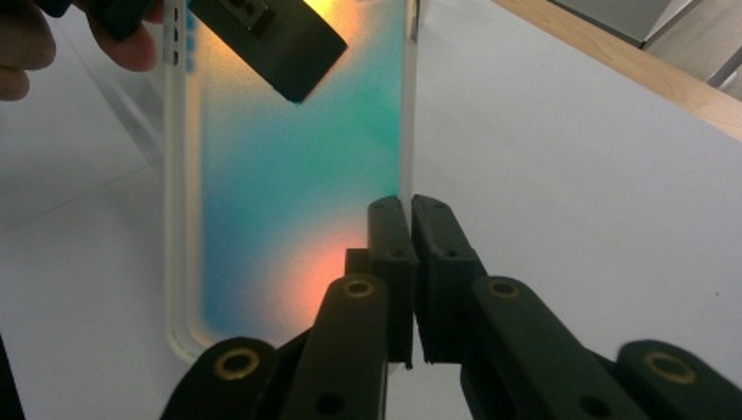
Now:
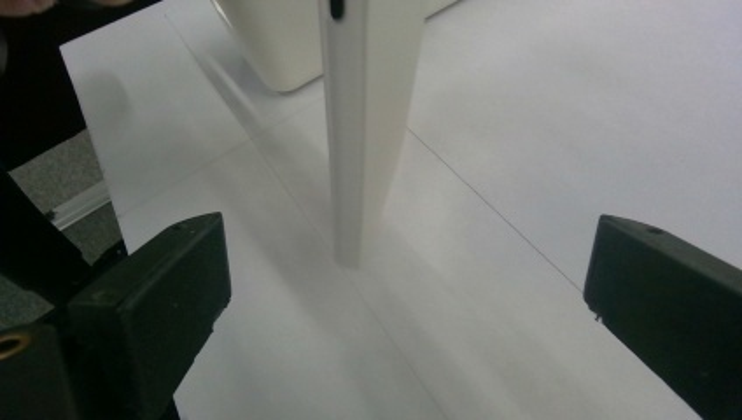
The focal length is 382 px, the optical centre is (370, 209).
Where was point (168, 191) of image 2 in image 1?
[47, 216]
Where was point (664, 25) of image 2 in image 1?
[525, 92]
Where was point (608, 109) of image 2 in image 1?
[482, 158]
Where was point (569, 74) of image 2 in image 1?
[453, 125]
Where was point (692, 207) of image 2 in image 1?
[540, 243]
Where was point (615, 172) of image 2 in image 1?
[485, 212]
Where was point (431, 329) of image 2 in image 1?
hidden
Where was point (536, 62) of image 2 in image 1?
[427, 112]
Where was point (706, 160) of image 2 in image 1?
[551, 205]
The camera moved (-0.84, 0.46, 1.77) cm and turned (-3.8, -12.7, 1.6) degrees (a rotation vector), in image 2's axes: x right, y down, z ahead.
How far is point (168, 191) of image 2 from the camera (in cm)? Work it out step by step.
Match in image 1: (47, 216)
Lens distortion: small
Without the rotation = (47, 216) rotated by (3.8, 12.7, -1.6) degrees = (171, 198)
Disparity in y = 198 - 191 = 7 px, too small to triangulate
Depth by eye ≈ 26.8 cm
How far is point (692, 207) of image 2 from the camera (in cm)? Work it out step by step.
Match in image 1: (540, 243)
Lens distortion: small
Without the rotation = (540, 243) rotated by (3.8, 12.7, -1.6) degrees = (654, 214)
Disparity in x = 654 - 692 = -38 px
Pixels from centre = 654 - 370 = 284 px
Depth = (focal length * move right - pixels from centre * move ahead) / disparity = (382 * (-0.84) - 284 * 1.77) / (-38) = (-320.88 - 502.68) / (-38) = -823.56 / (-38) = 21.7 cm
